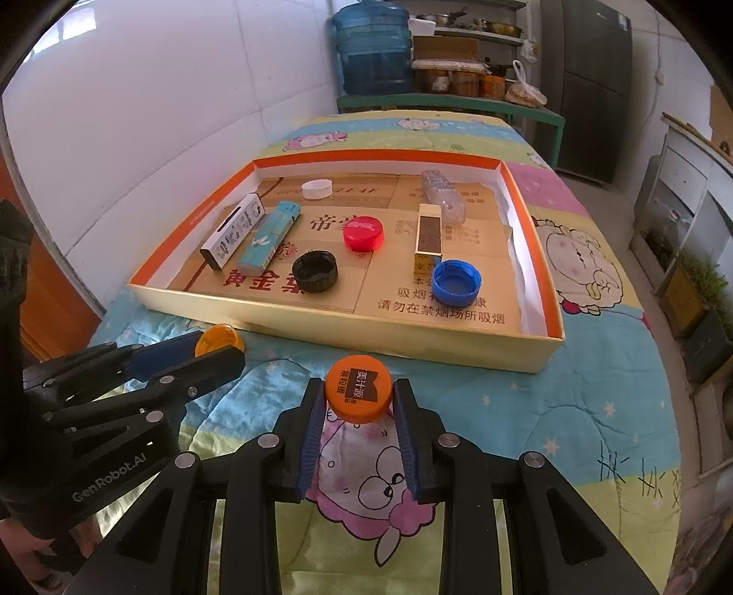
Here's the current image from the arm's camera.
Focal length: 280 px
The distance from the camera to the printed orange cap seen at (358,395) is 12 centimeters.
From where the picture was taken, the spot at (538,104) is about 64 centimeters away.
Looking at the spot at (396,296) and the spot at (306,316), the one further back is the spot at (396,296).
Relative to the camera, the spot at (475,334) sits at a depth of 12 centimeters.
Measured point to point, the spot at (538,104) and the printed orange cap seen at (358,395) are 112 centimeters apart.
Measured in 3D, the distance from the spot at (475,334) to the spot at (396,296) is 7 centimeters.
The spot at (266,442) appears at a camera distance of 8 centimeters.
